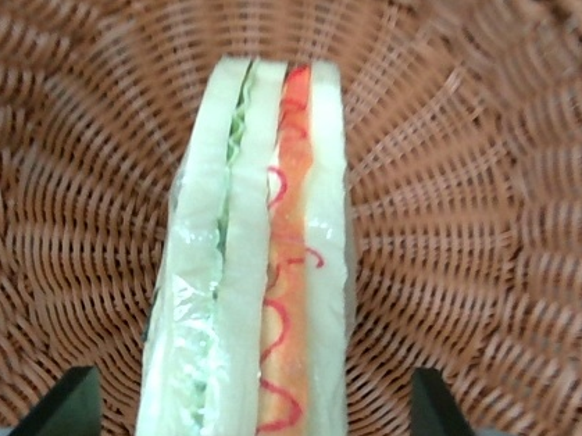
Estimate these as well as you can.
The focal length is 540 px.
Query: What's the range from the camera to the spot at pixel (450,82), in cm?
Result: 21.7
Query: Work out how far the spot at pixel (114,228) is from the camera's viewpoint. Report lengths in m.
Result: 0.226
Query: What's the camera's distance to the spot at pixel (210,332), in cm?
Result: 13.3
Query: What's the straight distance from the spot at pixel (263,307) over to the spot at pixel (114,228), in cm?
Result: 11.1
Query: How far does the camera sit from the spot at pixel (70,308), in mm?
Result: 235
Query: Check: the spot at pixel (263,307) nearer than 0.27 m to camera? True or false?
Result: True.
